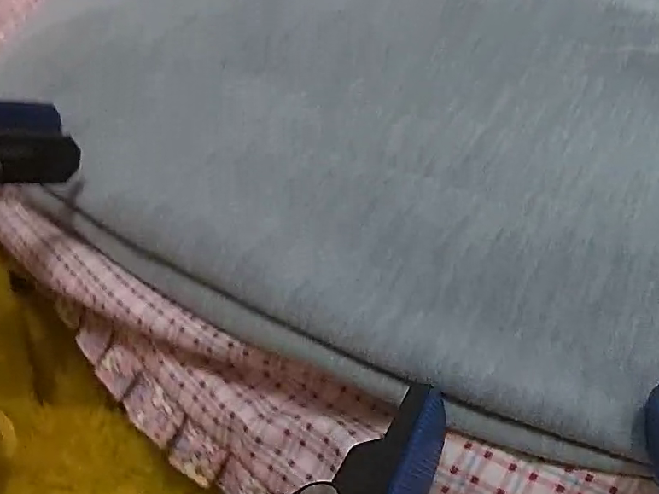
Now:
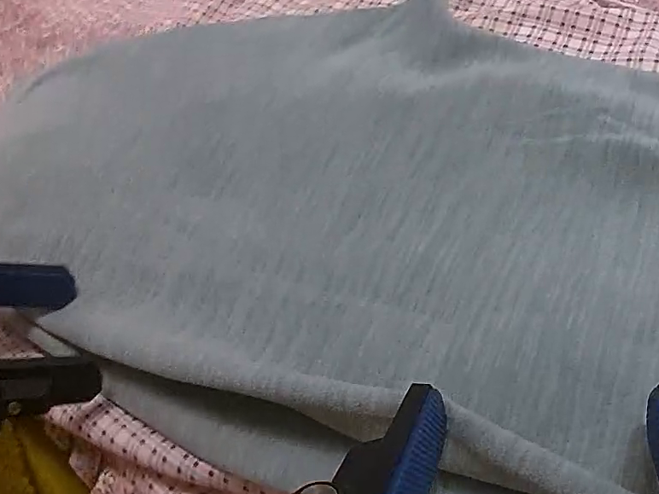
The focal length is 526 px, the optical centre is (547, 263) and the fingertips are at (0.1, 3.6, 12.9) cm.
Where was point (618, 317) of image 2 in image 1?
out of view
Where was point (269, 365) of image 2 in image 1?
[313, 229]
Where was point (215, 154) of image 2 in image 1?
[270, 40]
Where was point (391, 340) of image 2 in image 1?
[442, 214]
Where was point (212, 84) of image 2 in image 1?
out of view
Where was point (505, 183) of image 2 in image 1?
[567, 82]
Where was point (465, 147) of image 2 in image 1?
[528, 47]
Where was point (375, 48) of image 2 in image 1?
out of view
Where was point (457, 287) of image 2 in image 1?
[513, 170]
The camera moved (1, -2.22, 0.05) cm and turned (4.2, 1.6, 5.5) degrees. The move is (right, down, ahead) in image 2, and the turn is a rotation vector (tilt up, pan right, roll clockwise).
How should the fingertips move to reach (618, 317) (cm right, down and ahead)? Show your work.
In image 1: out of view, so can't triangulate
Estimated depth ≈ 14.2 cm
Right of the camera = (x - centre x) × depth / focal length = (618 - 547) × 14.2 / 526 = 1.9 cm
Down from the camera = (y - centre y) × depth / focal length = (317 - 263) × 14.2 / 526 = 1.5 cm
From the fingertips = (right, down, depth) - fingertips = (1.9, 1.5, 14.2) - (0.1, 3.6, 12.9) = (1.8, -2.1, 1.3) cm
Between the fingers? no
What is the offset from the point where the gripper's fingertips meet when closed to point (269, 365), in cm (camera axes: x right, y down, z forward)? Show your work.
In image 1: (313, 229)
Lens distortion: too large to triangulate
Estimated depth ≈ 13.3 cm
Right of the camera ≈ -7.9 cm
Down from the camera ≈ 2.9 cm
From the fingertips = (right, down, depth) - fingertips = (-7.9, 2.9, 13.3) - (0.1, 3.6, 12.9) = (-8.0, -0.7, 0.4) cm
Between the fingers? no
